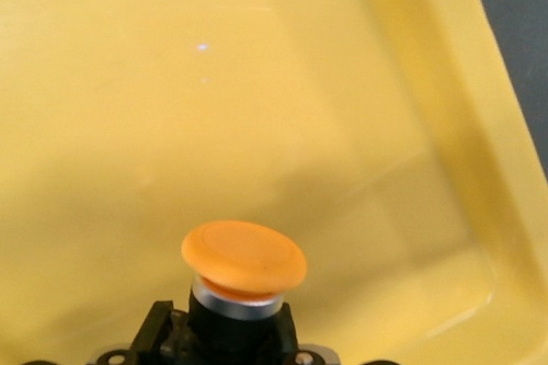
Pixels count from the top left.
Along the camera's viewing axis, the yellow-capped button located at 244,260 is 12 cm out.
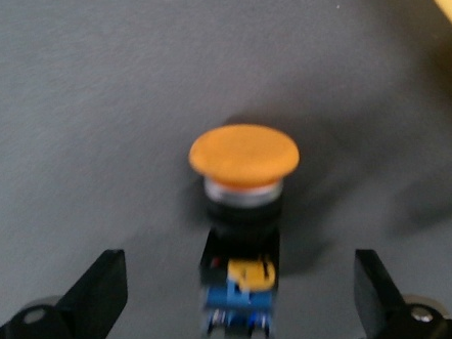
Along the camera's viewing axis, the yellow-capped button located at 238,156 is 14 cm out.
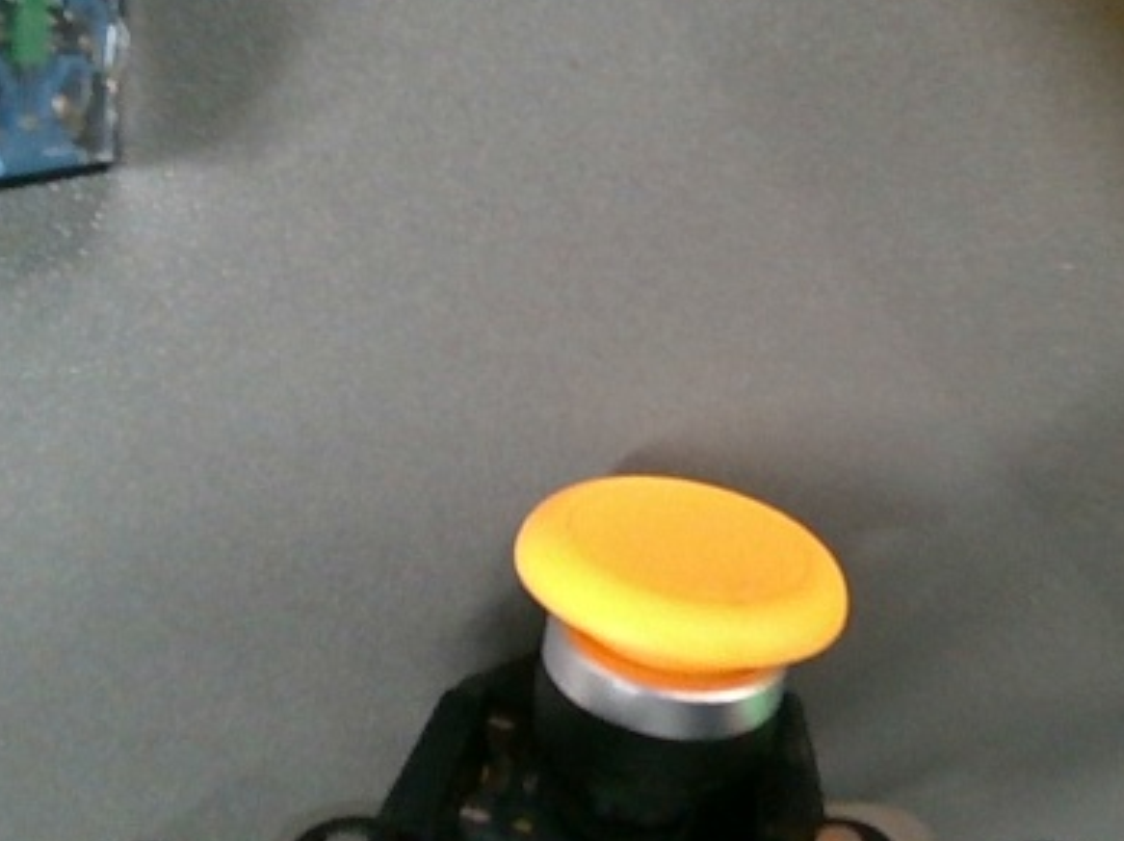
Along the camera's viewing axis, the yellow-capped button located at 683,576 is 12 cm out.
